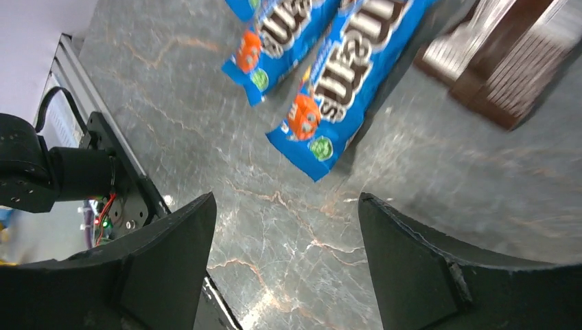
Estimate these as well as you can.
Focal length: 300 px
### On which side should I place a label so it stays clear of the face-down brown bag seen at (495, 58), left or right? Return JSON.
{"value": "left"}

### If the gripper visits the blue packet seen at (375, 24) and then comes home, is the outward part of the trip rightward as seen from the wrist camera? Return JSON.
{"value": "yes"}

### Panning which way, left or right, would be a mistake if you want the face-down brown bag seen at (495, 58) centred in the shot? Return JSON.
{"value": "left"}

